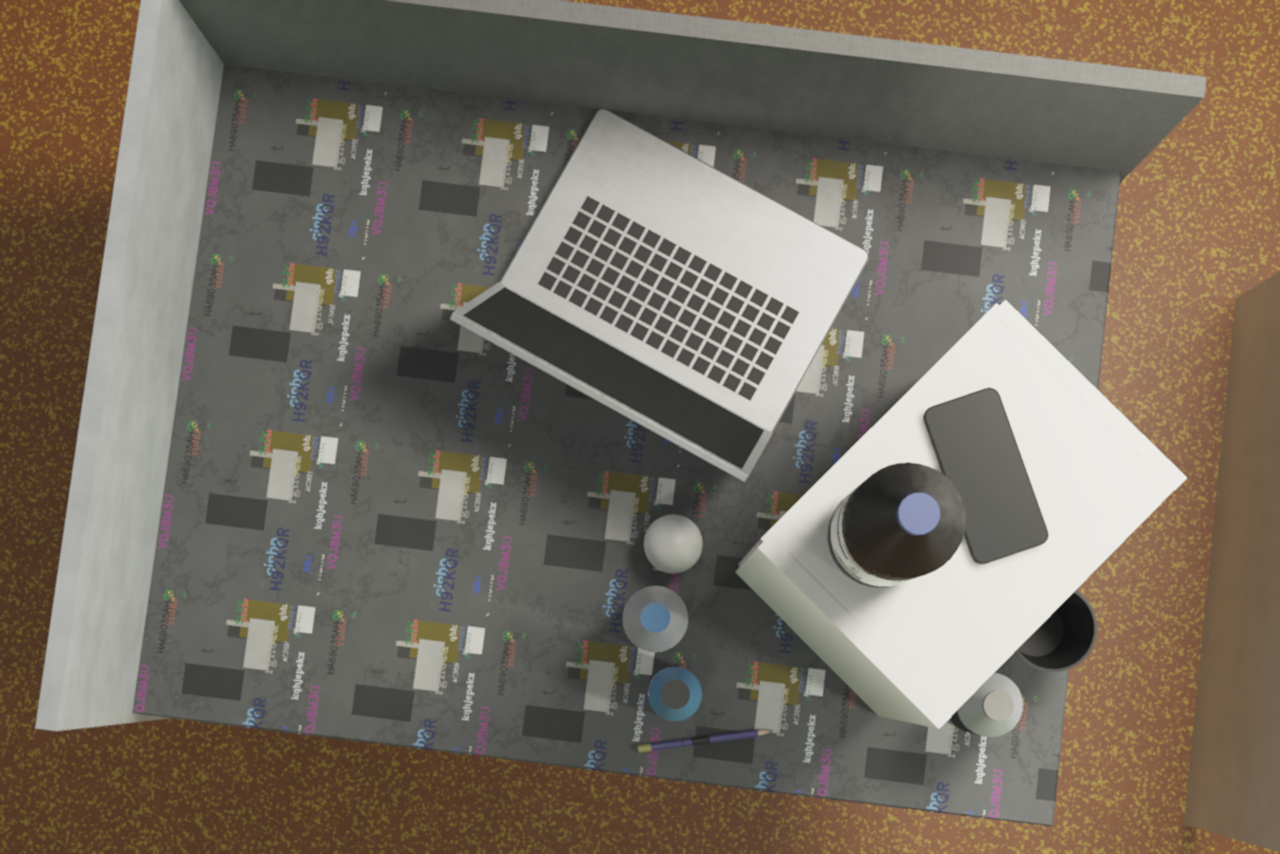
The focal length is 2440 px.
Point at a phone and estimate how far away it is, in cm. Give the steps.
Pixel: (986, 475)
Edges: (958, 397), (1013, 554)
Span in pixels = √((1013 - 958)² + (554 - 397)²) = 166 px
Physical span ≈ 14.1 cm
Depth = focal length · physical span / span in pixels = 2440 · 14.1 / 166 = 207.3 cm
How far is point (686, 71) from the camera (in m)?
2.45
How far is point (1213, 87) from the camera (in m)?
3.48
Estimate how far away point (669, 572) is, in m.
2.58
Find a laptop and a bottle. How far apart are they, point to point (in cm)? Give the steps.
Laptop: at (670, 293), depth ≈ 263.5 cm
Bottle: at (990, 708), depth ≈ 241.2 cm
Difference in the image plane ≈ 52.7 cm
Depth difference = 263.5 - 241.2 = 22.3 cm
Distance = √(difference in the image plane² + depth difference²) = √(52.7² + 22.3²) = 57.2 cm
